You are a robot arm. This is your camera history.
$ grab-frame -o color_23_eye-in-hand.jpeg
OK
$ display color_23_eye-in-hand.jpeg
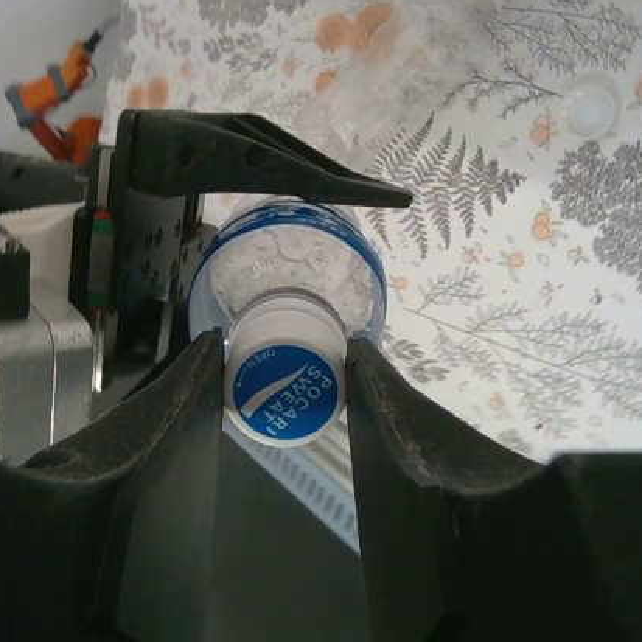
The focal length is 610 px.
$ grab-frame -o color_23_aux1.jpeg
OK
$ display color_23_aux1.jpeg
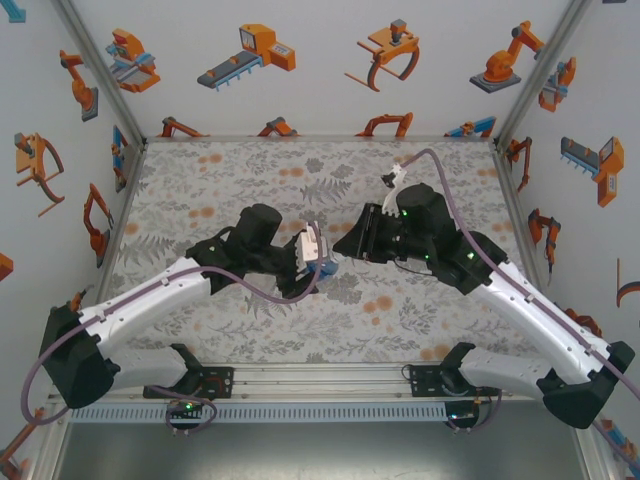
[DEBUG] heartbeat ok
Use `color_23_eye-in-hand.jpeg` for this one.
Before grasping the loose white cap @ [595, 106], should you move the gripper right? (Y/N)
Y

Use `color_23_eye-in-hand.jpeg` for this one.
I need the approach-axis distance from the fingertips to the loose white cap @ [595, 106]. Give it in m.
around 0.218 m

